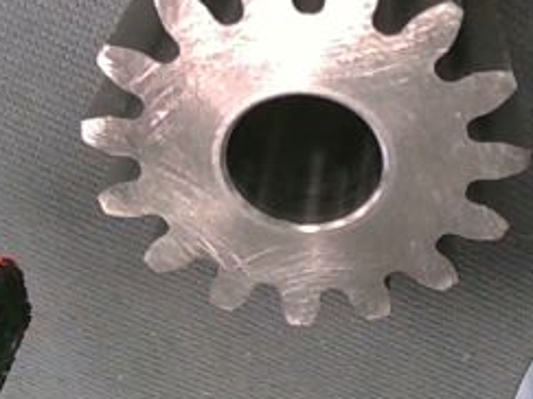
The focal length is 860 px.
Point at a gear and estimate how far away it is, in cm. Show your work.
Location: (303, 66)
Edge pixels: (105, 151), (505, 53)
Span in the image = √((505 - 105)² + (151 - 53)²) = 412 px
Physical span ≈ 3.8 cm
Distance from the camera = focal length · physical span / span in the image = 860 · 3.8 / 412 = 7.9 cm
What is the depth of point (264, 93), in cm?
7.6
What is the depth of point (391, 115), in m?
0.08
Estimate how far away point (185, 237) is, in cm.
8.5
